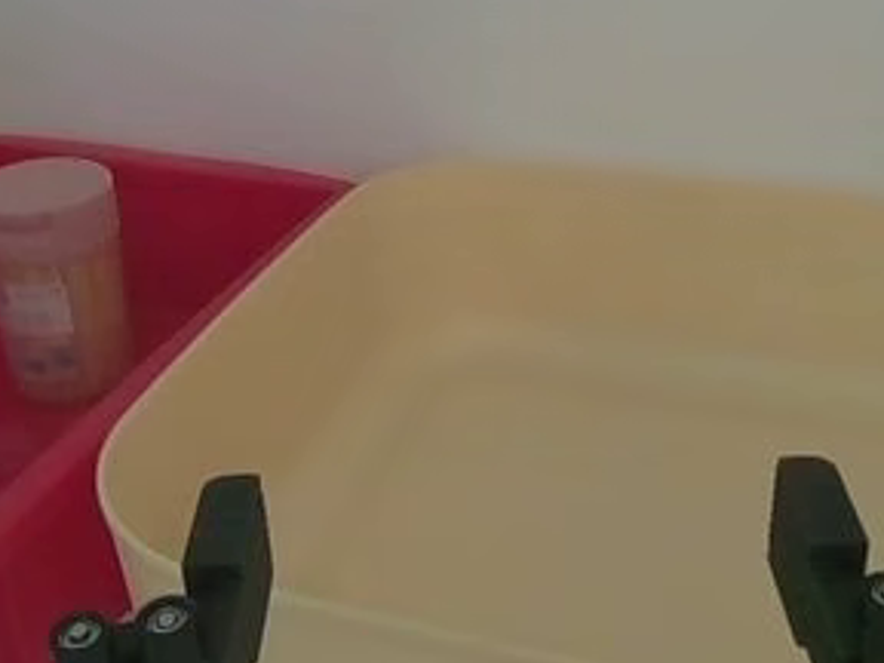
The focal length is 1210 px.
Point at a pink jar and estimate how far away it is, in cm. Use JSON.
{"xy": [47, 213], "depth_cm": 41.3}
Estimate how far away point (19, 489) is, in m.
0.300
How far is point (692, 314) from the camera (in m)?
0.467
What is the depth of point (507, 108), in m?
0.467
